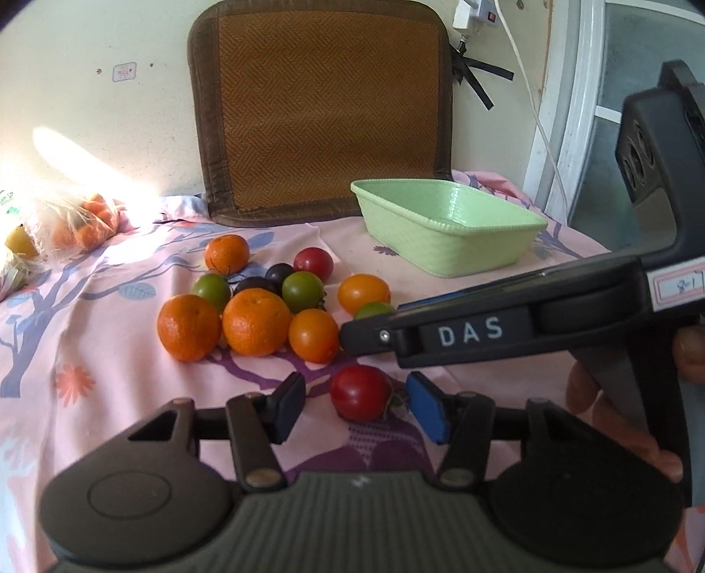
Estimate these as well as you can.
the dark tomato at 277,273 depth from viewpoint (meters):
0.226
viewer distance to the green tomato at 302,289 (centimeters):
21.1
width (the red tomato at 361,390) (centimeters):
2.8
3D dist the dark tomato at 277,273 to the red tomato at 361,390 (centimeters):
11.7
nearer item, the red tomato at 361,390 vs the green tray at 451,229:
red tomato
